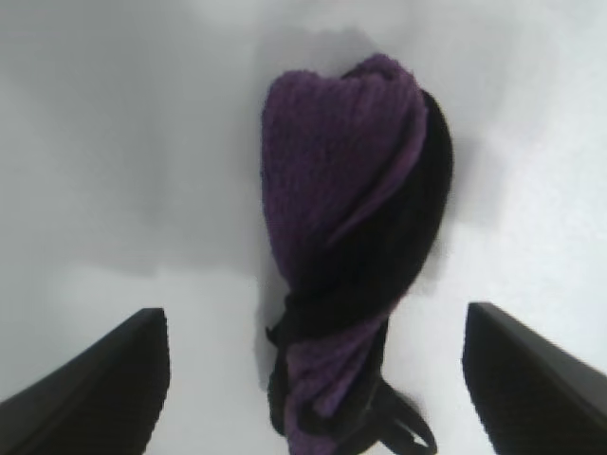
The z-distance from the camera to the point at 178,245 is 163 mm.
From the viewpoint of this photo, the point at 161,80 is 144 mm away.
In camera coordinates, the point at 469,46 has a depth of 136 mm.
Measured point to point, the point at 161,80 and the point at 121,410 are 92 mm apart.
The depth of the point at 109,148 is 153 mm.
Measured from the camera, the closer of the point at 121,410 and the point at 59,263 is the point at 121,410.
